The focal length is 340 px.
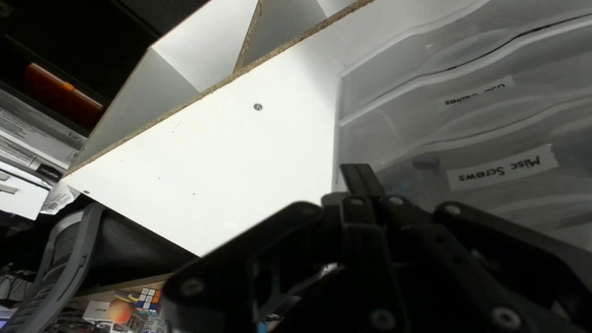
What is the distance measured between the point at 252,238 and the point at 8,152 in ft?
2.837

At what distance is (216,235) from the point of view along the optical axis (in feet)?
1.707

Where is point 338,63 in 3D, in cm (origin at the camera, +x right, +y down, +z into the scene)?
(3.1, -8.0, 25.8)

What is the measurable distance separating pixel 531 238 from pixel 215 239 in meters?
0.482

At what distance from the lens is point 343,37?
9.49 inches

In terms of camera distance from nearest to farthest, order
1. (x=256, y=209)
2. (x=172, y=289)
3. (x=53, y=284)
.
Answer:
(x=172, y=289), (x=256, y=209), (x=53, y=284)

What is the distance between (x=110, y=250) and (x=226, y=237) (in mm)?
930

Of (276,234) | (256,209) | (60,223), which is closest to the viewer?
(276,234)

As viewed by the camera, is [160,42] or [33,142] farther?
[33,142]

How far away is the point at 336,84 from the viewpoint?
0.273 m

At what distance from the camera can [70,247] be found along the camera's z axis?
1157mm

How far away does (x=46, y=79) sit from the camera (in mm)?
868

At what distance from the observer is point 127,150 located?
375 mm

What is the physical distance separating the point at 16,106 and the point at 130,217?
1.654 feet

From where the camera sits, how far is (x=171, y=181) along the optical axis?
41.5 cm

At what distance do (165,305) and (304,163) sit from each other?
28.2 cm

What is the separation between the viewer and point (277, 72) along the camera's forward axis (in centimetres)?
27.1

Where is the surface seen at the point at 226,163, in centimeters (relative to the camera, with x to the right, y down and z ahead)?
(-7.8, -0.5, 37.3)

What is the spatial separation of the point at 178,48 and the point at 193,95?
0.291ft

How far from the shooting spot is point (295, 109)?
298 millimetres

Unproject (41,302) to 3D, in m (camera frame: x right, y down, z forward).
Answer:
(-0.780, 0.410, 1.035)

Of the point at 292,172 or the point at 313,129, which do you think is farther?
the point at 292,172

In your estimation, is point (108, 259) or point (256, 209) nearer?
point (256, 209)
